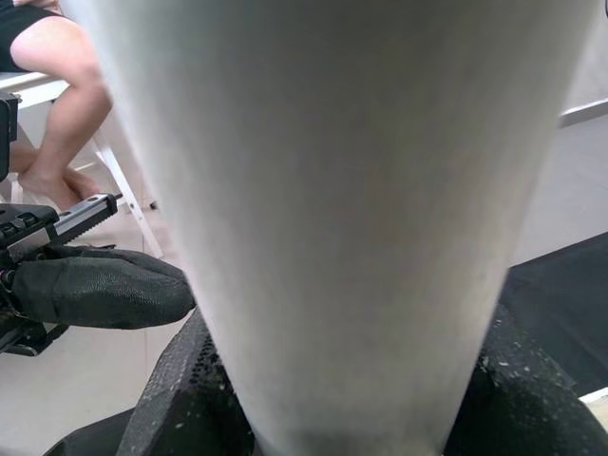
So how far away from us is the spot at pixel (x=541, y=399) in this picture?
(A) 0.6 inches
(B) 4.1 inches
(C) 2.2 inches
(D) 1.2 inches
(C)
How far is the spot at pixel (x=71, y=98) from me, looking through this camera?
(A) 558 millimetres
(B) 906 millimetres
(B)
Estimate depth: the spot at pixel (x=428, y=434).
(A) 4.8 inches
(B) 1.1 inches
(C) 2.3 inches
(C)
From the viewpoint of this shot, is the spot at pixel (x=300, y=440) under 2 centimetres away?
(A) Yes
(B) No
(B)
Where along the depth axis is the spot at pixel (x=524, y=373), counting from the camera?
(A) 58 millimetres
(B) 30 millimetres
(A)
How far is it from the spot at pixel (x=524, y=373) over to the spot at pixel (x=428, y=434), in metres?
0.017 metres.
